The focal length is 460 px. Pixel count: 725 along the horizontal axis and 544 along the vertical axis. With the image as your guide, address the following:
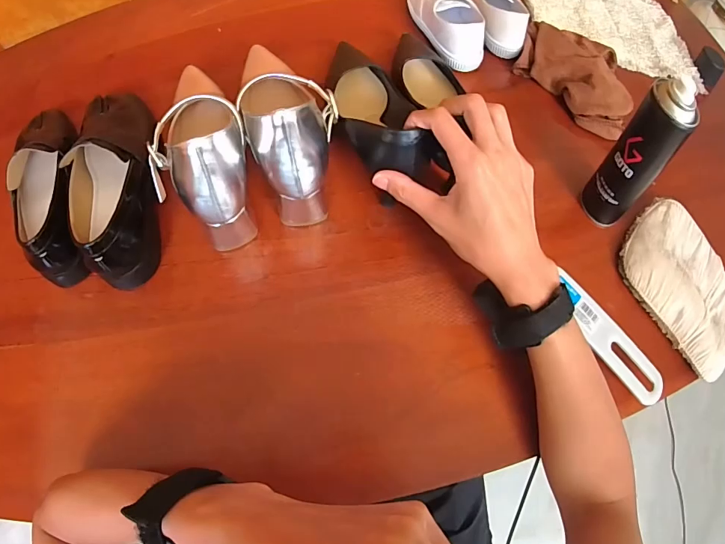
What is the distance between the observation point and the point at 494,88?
1.729 feet

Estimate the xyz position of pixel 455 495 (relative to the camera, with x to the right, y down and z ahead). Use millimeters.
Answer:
(120, 254, 483)

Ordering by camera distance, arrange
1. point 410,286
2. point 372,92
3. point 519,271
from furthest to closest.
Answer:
point 372,92 > point 410,286 > point 519,271

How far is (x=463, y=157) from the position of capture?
1.041ft

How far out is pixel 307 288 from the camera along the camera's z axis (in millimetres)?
422

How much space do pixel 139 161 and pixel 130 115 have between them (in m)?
0.089

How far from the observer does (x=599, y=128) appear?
496 mm

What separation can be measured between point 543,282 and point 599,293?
0.482ft

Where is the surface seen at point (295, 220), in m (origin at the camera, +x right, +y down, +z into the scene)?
(-0.065, -0.050, 0.447)

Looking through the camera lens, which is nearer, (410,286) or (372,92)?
(410,286)

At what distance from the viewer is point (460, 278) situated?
0.428 m

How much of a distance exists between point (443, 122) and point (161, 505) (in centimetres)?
30.6

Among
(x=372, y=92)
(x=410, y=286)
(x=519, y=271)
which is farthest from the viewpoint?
(x=372, y=92)

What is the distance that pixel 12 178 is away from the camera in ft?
1.208

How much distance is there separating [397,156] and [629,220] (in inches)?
11.46

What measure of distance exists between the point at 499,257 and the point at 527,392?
0.408 feet

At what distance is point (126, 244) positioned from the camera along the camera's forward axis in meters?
0.384

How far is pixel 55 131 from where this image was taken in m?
0.446

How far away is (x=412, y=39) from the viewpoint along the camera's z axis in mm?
514

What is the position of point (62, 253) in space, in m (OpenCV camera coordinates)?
(-0.295, -0.017, 0.387)

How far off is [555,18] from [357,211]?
45.3cm

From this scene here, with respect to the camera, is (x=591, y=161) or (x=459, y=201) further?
(x=591, y=161)

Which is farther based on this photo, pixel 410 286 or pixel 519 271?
pixel 410 286
